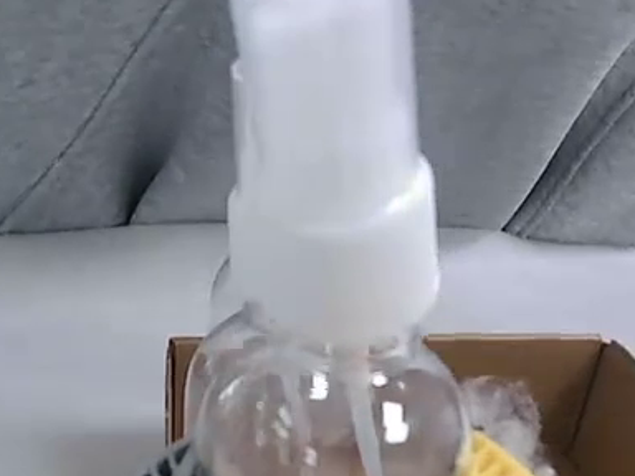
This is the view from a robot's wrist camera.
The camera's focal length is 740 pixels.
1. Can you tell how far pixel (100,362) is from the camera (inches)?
13.7 in
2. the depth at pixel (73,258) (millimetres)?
439 mm
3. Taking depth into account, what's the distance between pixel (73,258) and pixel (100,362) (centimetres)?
11.1 cm
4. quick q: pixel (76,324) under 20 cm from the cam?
no
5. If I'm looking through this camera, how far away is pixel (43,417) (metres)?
0.306 m
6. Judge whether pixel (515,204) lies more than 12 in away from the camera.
yes
